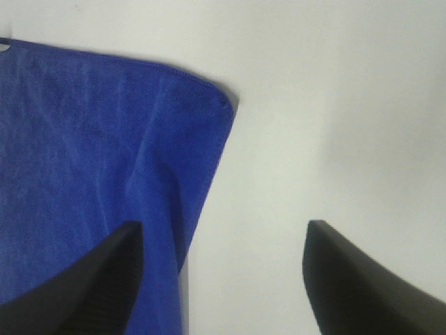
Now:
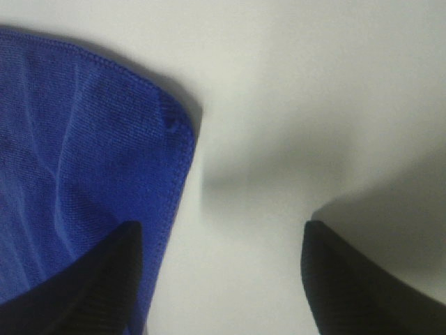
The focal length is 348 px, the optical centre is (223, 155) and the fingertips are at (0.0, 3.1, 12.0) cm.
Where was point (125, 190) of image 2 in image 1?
[185, 153]
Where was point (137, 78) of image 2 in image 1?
[202, 82]
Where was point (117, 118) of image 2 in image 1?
[187, 106]
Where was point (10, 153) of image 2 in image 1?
[100, 138]
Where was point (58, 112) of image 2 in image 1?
[142, 108]
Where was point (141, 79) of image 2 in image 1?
[204, 82]
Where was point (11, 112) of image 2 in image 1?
[104, 110]
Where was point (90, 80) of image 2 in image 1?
[170, 85]
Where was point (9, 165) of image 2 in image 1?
[98, 146]
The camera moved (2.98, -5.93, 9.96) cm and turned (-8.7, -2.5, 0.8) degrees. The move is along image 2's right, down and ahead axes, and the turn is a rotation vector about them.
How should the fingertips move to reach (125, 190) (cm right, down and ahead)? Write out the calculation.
In image 1: (185, 153)
Lens distortion: small
Corrected for the turn = (185, 153) rotated by (8.7, 2.5, -0.8) degrees = (200, 100)
Disparity in y = 100 - 190 = -90 px
Pixels from centre = 100 - 155 = -55 px
Depth = (focal length * move down - pixels from centre * move ahead) / disparity = (348 * (-5.93) - (-55) * 9.96) / (-90) = (-2063.64 - (-547.8)) / (-90) = -1515.84 / (-90) = 16.8 cm
Right of the camera = (x - centre x) * depth / focal length = (125 - 223) * 16.8 / 348 = -4.7 cm
Down from the camera = (y - centre y) * depth / focal length = (190 - 155) * 16.8 / 348 = 1.7 cm
From the fingertips = (right, down, depth) - fingertips = (-4.7, 1.7, 16.8) - (0.0, 3.1, 12.0) = (-4.7, -1.4, 4.8) cm
Between the fingers? no
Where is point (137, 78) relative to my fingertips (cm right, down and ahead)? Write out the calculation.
In image 1: (202, 82)
Lens distortion: small
Corrected for the turn = (202, 82) rotated by (8.7, 2.5, -0.8) degrees = (215, 25)
Disparity in x = 215 - 137 = 78 px
Pixels from centre = 215 - 223 = -8 px
Depth = (focal length * move right - pixels from centre * move ahead) / disparity = (348 * 2.98 - (-8) * 9.96) / 78 = (1037.04 - (-79.68)) / 78 = 1116.72 / 78 = 14.3 cm
Right of the camera = (x - centre x) * depth / focal length = (137 - 223) * 14.3 / 348 = -3.5 cm
Down from the camera = (y - centre y) * depth / focal length = (78 - 155) * 14.3 / 348 = -3.2 cm
From the fingertips = (right, down, depth) - fingertips = (-3.5, -3.2, 14.3) - (0.0, 3.1, 12.0) = (-3.5, -6.3, 2.3) cm
Between the fingers? no
